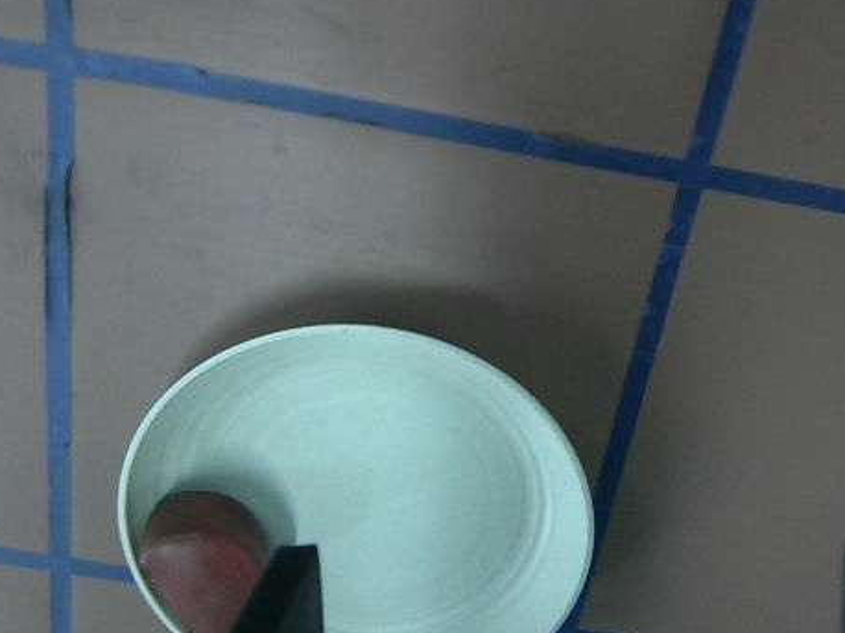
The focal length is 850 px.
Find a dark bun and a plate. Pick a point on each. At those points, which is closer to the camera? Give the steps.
Dark bun: pixel (202, 547), depth ≈ 34.6 cm
Plate: pixel (393, 493), depth ≈ 38.2 cm
Depths: 34.6 < 38.2
Closer to the camera: dark bun
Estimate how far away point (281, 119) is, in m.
0.323
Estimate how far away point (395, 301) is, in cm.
35.1
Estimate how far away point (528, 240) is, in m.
0.342
